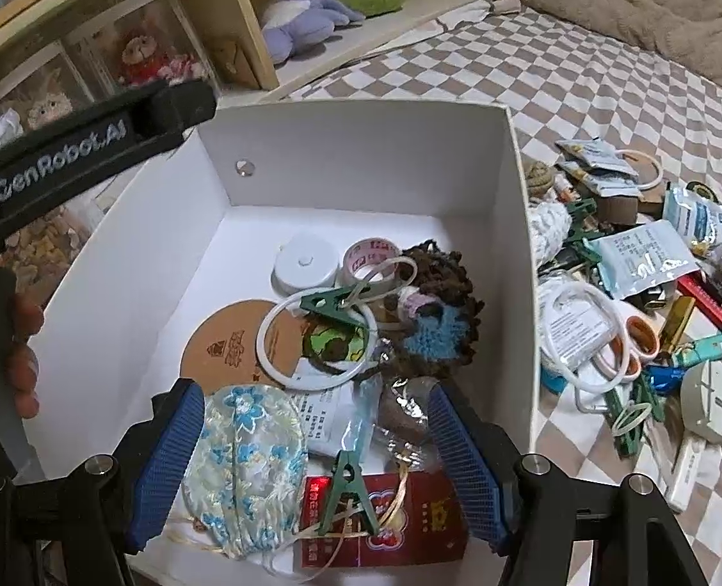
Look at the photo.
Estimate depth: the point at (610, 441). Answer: It's roughly 0.220 metres from the lens.
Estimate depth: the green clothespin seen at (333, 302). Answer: It's roughly 0.276 metres from the lens.
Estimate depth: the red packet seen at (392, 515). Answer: It's roughly 0.189 metres from the lens.
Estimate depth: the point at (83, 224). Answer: It's roughly 0.286 metres from the lens.
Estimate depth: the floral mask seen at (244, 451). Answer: It's roughly 0.204 metres from the lens.
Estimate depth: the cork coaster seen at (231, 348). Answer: It's roughly 0.272 metres from the lens.
